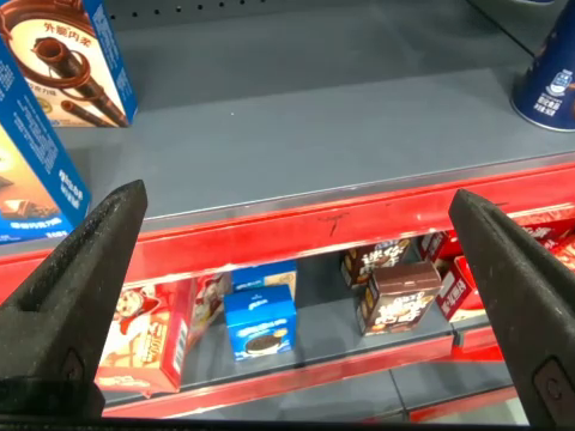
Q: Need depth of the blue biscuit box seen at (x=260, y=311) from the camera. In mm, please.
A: 541 millimeters.
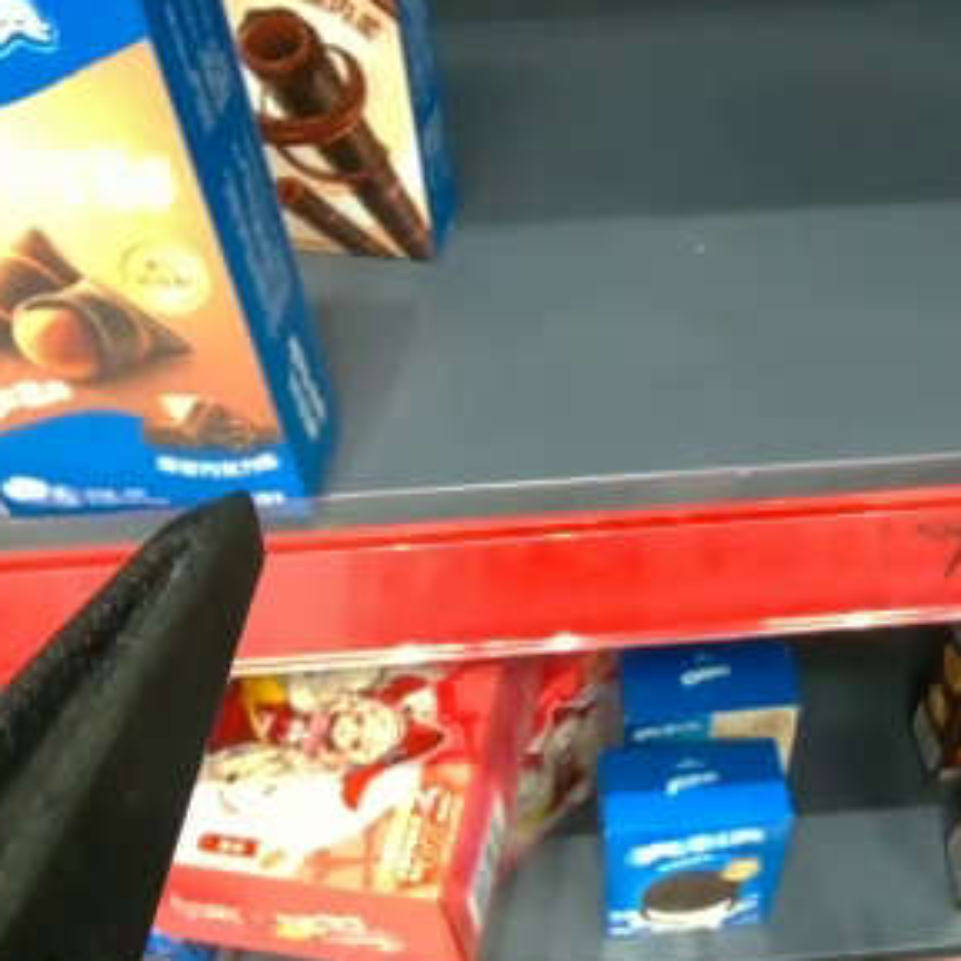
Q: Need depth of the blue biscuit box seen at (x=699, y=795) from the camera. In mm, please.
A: 563 millimeters.
